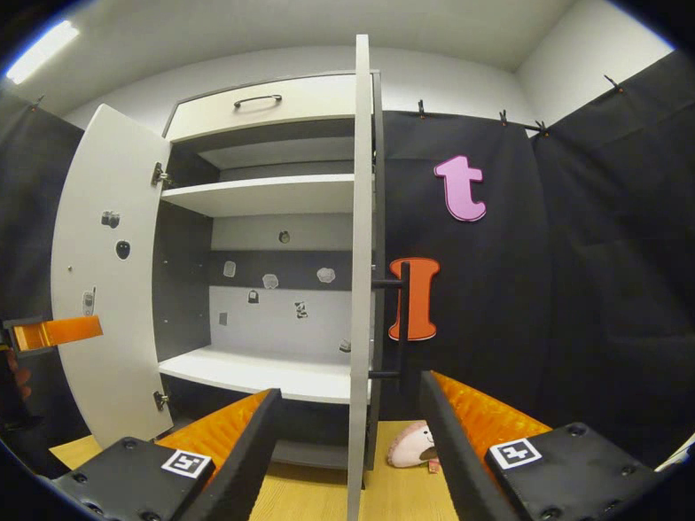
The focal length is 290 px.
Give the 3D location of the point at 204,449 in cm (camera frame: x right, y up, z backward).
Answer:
(-5.4, -8.1, -7.4)

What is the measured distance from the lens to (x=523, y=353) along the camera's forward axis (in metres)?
0.886

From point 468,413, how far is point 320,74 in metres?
0.768

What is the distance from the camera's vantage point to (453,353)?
3.086ft

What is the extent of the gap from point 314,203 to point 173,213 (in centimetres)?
37.8

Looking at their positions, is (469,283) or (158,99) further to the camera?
(158,99)

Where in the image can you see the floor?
(309, 509)

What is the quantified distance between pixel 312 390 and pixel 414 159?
3.205 ft

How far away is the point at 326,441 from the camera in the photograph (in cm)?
52.6

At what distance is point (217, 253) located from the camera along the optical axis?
838mm

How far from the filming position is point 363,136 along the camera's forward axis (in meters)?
0.242

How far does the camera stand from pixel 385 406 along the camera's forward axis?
3.110 ft

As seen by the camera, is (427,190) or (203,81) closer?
(427,190)

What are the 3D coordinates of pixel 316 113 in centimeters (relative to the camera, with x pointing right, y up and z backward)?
(-6.5, 35.9, -53.6)

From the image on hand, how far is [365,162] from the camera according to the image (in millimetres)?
240

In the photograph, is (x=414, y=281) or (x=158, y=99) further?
(x=158, y=99)

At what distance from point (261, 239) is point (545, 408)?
125.3 cm

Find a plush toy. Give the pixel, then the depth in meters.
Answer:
(414, 447), 0.590 meters

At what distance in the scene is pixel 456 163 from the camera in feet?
3.337
